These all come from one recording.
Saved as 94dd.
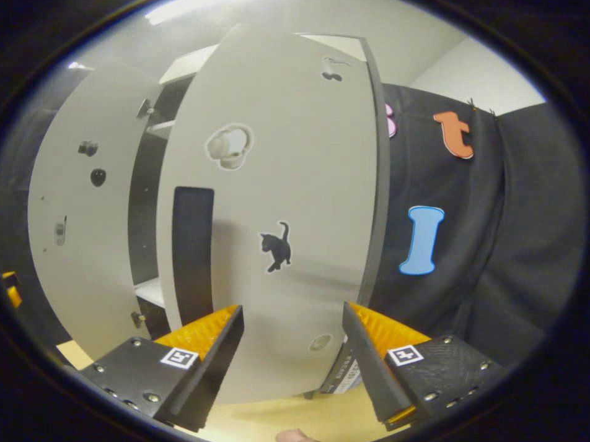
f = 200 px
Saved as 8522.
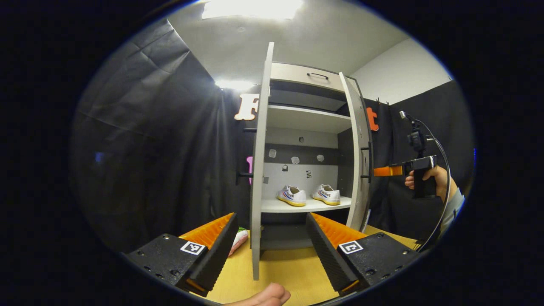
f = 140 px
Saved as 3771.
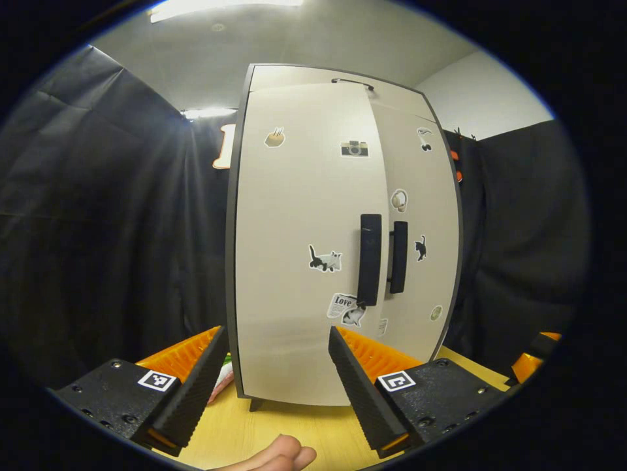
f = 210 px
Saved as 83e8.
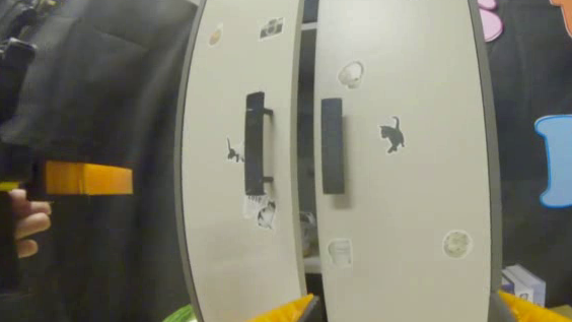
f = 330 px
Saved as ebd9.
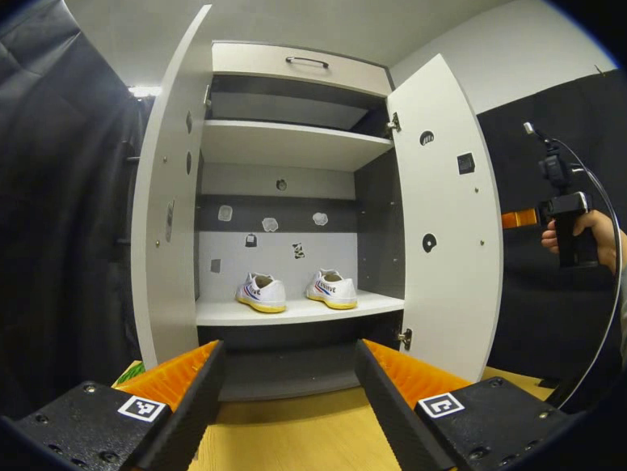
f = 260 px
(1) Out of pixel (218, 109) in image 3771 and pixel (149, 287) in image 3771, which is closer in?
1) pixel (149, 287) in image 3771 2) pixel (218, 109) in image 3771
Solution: 1) pixel (149, 287) in image 3771
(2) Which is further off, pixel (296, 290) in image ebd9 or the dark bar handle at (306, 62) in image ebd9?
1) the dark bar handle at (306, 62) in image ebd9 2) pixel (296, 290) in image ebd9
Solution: 2) pixel (296, 290) in image ebd9
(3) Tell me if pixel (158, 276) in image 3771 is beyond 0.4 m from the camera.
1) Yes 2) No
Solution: 1) Yes
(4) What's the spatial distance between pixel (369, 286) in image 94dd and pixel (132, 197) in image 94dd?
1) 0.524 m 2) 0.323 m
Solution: 1) 0.524 m
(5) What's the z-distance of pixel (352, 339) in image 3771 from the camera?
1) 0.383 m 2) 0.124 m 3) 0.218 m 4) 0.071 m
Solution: 2) 0.124 m
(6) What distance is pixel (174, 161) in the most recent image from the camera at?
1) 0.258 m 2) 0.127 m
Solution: 1) 0.258 m
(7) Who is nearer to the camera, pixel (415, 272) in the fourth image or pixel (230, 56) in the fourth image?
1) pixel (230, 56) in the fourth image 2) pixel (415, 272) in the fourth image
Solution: 2) pixel (415, 272) in the fourth image
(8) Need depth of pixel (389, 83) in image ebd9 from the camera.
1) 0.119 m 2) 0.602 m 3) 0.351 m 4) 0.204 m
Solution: 2) 0.602 m
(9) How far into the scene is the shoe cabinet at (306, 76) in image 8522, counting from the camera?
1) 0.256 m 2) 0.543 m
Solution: 2) 0.543 m
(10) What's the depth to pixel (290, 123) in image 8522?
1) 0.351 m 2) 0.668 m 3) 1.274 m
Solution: 2) 0.668 m
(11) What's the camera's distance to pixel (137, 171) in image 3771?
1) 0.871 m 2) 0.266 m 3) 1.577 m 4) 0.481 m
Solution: 4) 0.481 m
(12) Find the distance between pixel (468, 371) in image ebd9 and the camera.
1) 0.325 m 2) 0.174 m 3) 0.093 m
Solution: 1) 0.325 m
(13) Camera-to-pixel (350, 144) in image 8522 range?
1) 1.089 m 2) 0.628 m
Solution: 2) 0.628 m
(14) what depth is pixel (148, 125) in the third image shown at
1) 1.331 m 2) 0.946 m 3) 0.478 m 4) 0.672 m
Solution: 3) 0.478 m
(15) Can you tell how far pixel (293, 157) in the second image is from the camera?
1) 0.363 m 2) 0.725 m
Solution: 2) 0.725 m
